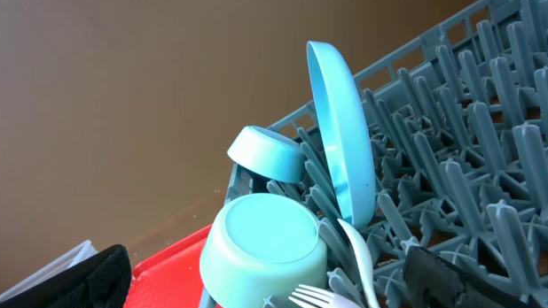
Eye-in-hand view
Looking through the camera, point (131, 8) is about 505 millimetres away.
The distance from the camera to point (94, 156) is 627 millimetres.
From the lens, point (513, 150) is about 283 millimetres away.
